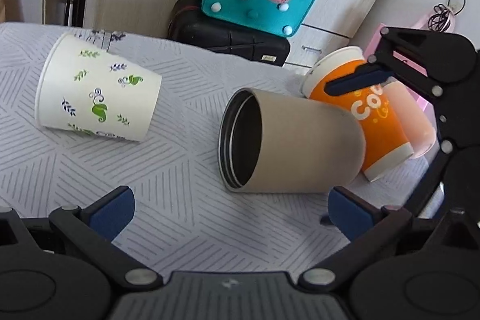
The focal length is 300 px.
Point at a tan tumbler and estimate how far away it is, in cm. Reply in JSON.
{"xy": [289, 143], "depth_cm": 19.7}
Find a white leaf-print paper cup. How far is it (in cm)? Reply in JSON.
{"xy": [94, 94], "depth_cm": 17.9}
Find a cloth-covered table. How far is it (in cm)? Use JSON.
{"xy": [1, 160], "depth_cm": 16.7}
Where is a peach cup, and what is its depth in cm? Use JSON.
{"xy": [411, 119], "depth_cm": 34.5}
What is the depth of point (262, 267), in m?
0.191
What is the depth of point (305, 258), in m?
0.207
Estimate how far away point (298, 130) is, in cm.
20.1
